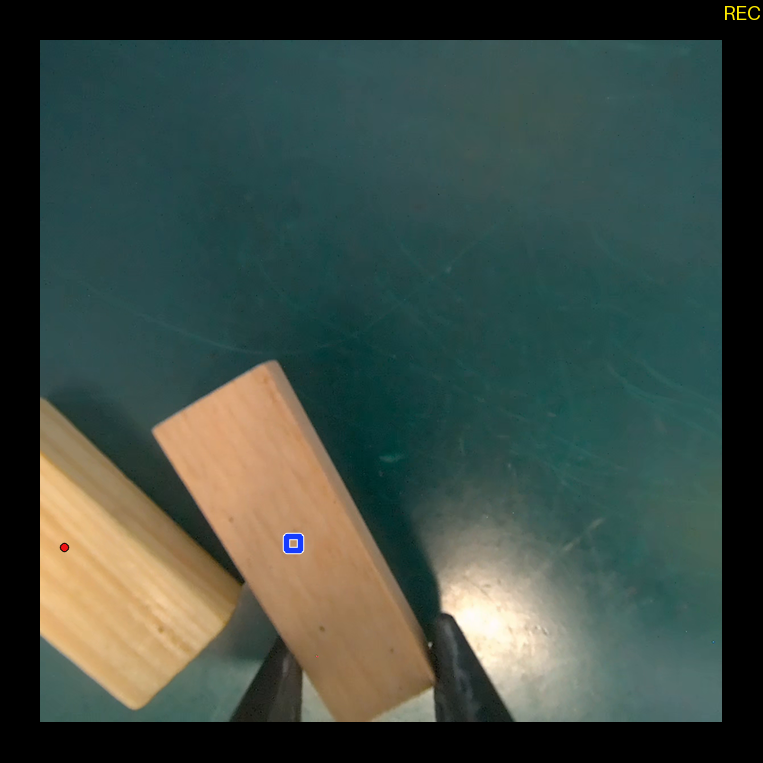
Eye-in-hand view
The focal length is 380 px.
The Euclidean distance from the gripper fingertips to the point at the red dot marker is 67 mm.
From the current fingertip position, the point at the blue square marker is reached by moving 14 mm left, 31 mm up and 2 mm back.
